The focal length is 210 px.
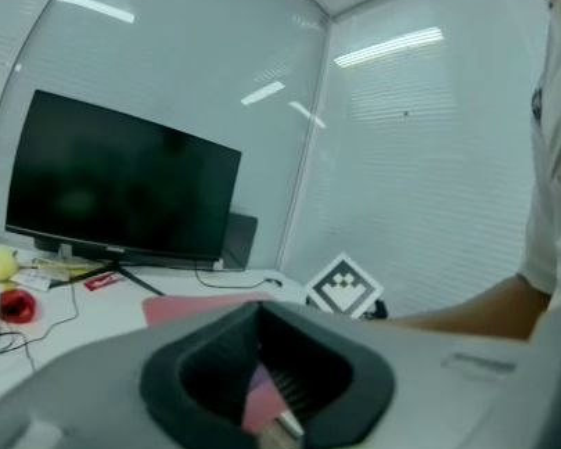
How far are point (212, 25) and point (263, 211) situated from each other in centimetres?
88.1

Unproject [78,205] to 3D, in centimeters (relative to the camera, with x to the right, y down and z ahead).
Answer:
(-51.3, -3.5, 38.9)

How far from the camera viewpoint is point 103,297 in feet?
1.383

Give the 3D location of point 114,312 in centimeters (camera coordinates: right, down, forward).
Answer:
(-38.8, 22.5, 39.7)

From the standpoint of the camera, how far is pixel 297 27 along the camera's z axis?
884 mm

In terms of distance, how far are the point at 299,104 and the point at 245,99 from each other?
0.341 metres

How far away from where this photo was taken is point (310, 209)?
1.083 metres

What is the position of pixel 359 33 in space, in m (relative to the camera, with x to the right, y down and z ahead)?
(0.500, -1.076, 0.908)

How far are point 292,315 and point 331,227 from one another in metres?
0.932

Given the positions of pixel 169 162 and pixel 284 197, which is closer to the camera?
pixel 169 162

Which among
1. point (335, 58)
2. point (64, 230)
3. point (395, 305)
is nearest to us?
point (64, 230)

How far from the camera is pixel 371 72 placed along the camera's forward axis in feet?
2.860

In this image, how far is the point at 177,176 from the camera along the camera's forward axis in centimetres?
54.6

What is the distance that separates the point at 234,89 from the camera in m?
0.761

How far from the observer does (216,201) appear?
2.103 ft

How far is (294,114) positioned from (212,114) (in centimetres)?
46.2

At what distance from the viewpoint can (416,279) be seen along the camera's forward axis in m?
0.719

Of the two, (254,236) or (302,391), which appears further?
(254,236)

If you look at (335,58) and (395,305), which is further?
(335,58)

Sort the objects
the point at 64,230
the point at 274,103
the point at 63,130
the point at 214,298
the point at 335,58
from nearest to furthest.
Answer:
the point at 63,130 < the point at 64,230 < the point at 214,298 < the point at 274,103 < the point at 335,58

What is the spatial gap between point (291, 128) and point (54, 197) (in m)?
1.019

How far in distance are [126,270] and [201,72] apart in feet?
2.554

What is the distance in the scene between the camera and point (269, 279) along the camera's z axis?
97.6 cm
